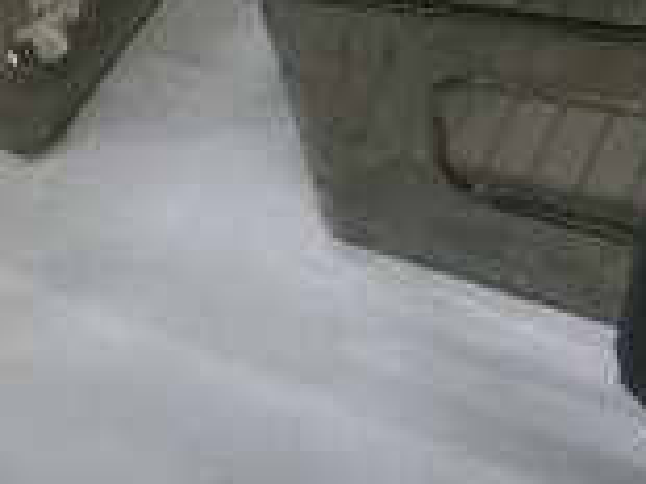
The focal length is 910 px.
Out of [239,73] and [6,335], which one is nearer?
[6,335]

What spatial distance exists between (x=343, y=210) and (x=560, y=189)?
46 millimetres

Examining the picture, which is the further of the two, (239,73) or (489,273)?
(239,73)

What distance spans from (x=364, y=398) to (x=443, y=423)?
0.63 inches

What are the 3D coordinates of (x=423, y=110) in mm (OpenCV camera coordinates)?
(17, -23, 165)

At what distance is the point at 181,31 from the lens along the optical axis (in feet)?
0.91

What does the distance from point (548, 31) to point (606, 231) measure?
4.4 centimetres

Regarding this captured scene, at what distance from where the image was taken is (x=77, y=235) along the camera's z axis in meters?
0.23

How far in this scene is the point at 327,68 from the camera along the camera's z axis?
6.60 inches

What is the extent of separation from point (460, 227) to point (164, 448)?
0.250 ft

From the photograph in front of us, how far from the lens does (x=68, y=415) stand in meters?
0.20

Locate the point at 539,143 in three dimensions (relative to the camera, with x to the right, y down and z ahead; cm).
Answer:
(3.8, -1.8, 17.8)

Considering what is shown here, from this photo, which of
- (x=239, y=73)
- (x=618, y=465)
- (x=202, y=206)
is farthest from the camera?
(x=239, y=73)

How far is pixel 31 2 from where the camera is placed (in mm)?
228

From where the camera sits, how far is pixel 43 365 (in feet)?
0.69

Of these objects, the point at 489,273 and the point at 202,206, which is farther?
the point at 202,206

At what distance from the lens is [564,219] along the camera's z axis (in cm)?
17.3

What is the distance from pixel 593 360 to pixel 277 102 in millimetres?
105

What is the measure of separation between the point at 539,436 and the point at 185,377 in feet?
0.24

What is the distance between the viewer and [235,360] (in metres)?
0.20

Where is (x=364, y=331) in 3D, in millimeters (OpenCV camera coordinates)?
(8, 19, 204)

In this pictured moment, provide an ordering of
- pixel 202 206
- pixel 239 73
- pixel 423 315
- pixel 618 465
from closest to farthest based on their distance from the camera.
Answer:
pixel 618 465
pixel 423 315
pixel 202 206
pixel 239 73

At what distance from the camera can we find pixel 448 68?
15.4 centimetres
